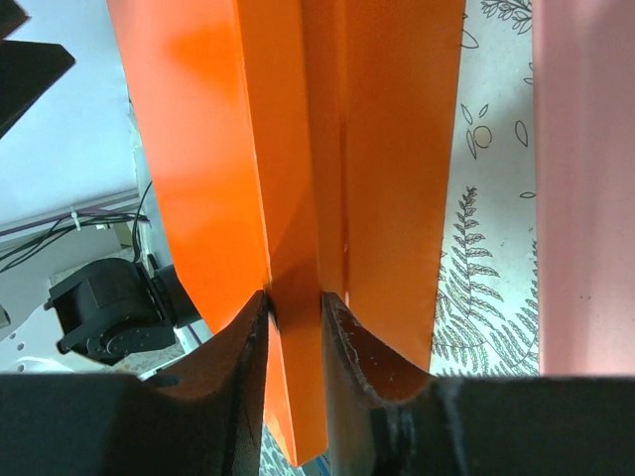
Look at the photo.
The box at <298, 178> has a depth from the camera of 11.3 cm.
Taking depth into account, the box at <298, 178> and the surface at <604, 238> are 8.7 cm apart.
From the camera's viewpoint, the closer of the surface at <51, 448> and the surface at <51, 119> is the surface at <51, 448>.
